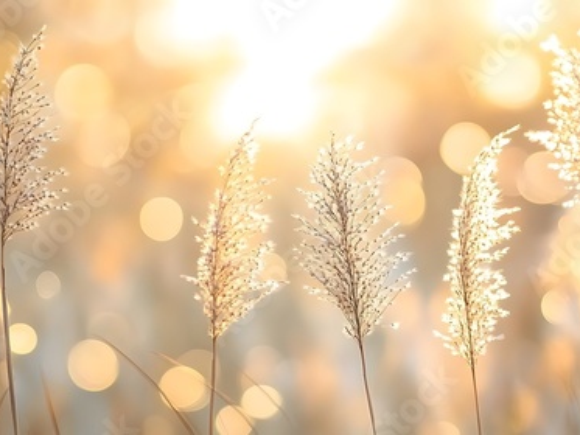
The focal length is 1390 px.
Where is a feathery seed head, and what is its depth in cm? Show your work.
Position in the image: (476, 258)
Endpoints: (467, 361), (495, 137)
Apparent size = sqrt((495 - 467)**2 + (361 - 137)**2) = 226 px
Physical size ~ 20.0 cm
Depth = focal length * physical size / apparent size = 1390 * 20.0 / 226 = 123.0 cm
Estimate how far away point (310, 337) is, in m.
1.32
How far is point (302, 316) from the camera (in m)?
1.31
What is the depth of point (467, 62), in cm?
137.9
